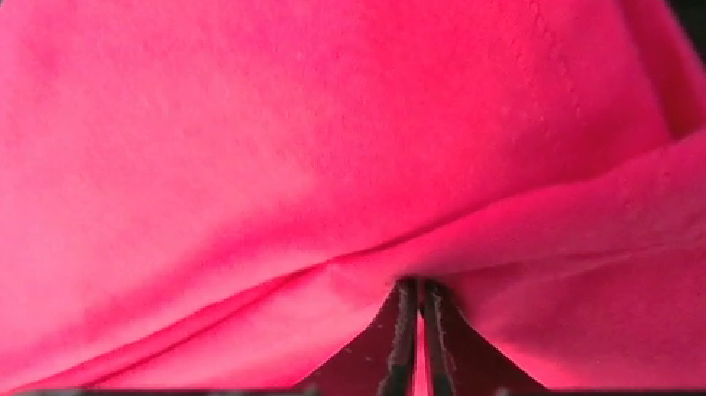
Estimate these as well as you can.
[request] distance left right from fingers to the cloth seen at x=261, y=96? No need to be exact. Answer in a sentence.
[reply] The off-center distance of the cloth seen at x=261, y=96 from the gripper centerline is 4 cm left.
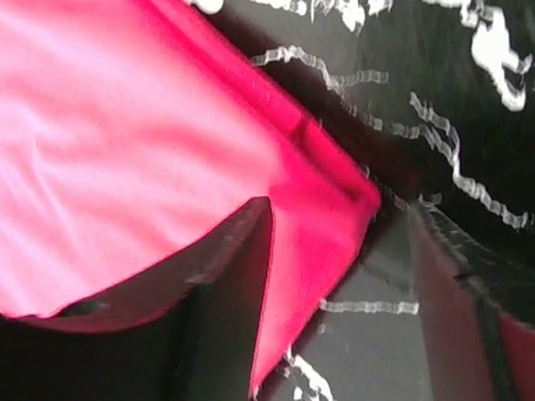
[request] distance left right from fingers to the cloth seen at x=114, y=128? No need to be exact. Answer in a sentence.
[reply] The off-center distance of the cloth seen at x=114, y=128 from the gripper centerline is 8 cm left.
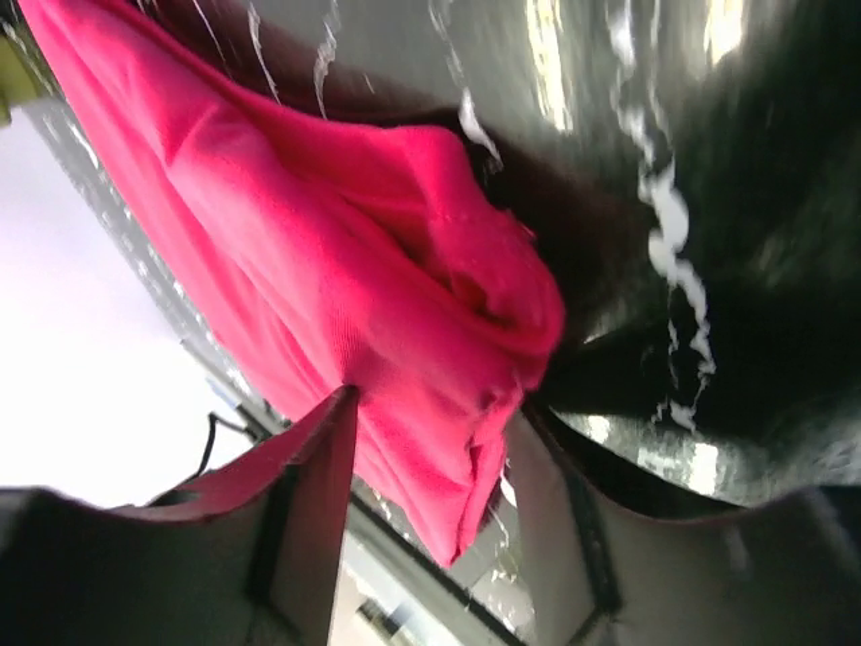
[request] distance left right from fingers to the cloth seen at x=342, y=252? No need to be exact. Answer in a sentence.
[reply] The off-center distance of the cloth seen at x=342, y=252 from the gripper centerline is 2 cm left.
